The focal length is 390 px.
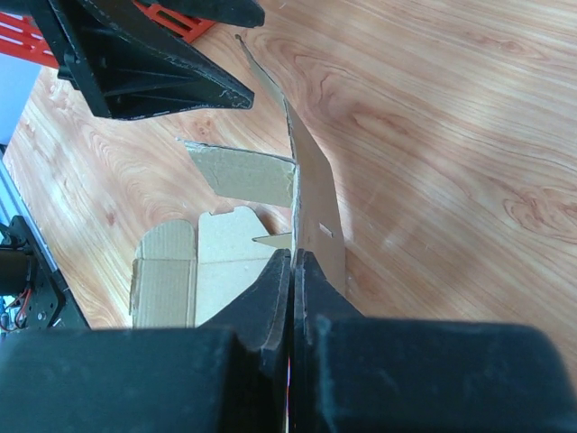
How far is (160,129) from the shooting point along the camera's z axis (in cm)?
42.8

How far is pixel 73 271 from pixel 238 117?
0.31 m

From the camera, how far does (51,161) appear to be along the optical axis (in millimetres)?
561

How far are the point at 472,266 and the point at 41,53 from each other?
1.360 ft

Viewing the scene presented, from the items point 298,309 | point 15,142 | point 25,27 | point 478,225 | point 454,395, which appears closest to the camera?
point 454,395

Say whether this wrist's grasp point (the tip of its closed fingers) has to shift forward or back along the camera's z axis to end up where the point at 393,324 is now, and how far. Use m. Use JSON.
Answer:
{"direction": "back", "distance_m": 0.115}

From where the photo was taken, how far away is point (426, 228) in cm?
25.6

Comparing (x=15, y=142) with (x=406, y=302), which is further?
(x=15, y=142)

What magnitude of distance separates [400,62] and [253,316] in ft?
0.83

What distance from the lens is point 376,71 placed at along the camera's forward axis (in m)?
0.29

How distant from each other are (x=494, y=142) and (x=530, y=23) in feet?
0.25

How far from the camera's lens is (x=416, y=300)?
0.831 ft

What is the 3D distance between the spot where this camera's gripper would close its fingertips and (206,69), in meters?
0.11

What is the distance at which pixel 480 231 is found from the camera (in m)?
0.24

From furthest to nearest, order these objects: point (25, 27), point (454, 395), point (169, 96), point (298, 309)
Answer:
point (25, 27)
point (169, 96)
point (298, 309)
point (454, 395)

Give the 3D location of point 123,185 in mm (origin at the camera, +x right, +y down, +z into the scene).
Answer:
(-194, -37, 454)

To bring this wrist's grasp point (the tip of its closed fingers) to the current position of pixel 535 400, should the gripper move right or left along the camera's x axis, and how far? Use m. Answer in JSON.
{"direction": "right", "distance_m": 0.024}

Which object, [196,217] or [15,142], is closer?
[196,217]

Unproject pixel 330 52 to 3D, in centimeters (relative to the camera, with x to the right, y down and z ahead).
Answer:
(3.5, -13.4, 31.6)

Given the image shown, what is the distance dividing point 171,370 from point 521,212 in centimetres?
24.4

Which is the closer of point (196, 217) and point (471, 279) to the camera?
point (471, 279)

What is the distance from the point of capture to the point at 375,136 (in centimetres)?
28.4

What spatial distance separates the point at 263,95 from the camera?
1.151ft

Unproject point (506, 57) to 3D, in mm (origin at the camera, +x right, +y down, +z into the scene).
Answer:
(138, -101, 241)

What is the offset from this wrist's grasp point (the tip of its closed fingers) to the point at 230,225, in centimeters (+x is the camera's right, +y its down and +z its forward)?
(-4.7, -1.0, 19.7)

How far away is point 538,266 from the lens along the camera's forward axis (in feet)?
0.71
